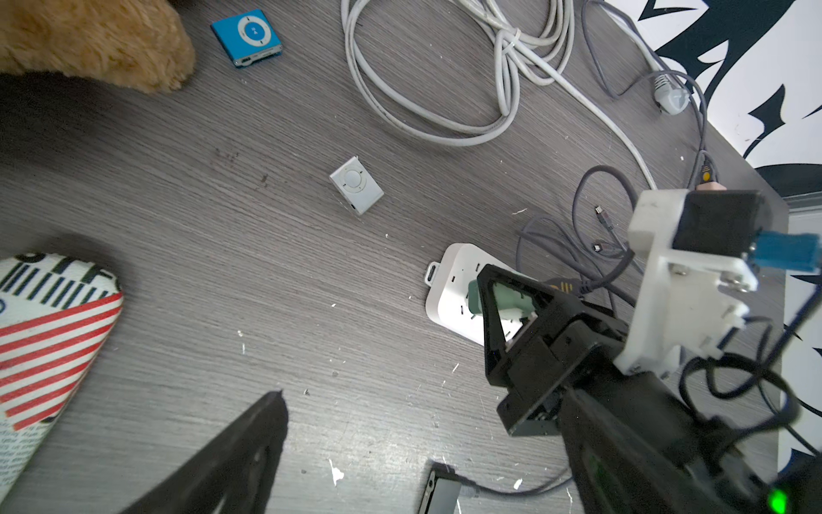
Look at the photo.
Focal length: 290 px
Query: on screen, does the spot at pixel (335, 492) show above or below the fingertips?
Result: below
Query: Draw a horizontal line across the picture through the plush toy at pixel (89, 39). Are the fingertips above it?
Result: no
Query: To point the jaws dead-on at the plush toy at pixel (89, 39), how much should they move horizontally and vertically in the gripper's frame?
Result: left by 18.1 centimeters / up by 11.2 centimeters
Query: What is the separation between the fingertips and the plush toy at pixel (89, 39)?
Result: ~24.8 centimeters
